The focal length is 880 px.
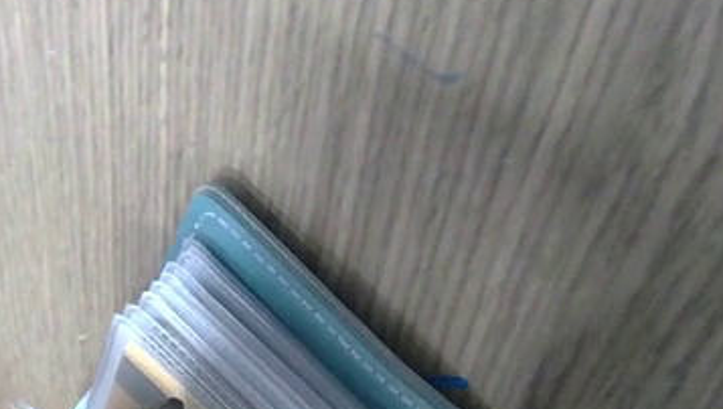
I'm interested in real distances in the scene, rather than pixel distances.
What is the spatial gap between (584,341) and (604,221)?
0.82 inches

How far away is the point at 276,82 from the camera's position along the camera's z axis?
142mm

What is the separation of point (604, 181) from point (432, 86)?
2.7 centimetres

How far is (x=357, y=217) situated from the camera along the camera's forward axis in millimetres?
145

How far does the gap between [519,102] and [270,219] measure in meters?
0.054

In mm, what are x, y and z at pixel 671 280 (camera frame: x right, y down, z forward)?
(42, 10, 119)

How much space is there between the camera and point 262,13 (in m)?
0.138

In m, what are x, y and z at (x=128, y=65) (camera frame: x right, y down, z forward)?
(-0.041, -0.024, 0.159)

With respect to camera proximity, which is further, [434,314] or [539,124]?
[434,314]

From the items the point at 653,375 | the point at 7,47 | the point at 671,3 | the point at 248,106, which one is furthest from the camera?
the point at 7,47

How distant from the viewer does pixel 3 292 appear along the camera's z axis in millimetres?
222

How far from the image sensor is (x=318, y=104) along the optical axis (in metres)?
0.139

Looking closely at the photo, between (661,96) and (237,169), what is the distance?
74 millimetres

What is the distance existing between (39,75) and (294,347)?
0.074 metres

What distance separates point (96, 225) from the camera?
0.187 meters

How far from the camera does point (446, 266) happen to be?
0.139m

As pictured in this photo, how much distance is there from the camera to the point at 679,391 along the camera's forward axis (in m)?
0.125

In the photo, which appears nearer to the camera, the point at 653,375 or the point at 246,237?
the point at 653,375

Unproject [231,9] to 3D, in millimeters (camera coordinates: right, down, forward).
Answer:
(-20, -30, 141)

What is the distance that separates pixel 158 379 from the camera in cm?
16.2

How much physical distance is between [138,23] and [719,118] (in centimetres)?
9.5

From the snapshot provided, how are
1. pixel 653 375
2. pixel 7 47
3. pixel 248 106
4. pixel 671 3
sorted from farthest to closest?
pixel 7 47 > pixel 248 106 > pixel 653 375 > pixel 671 3
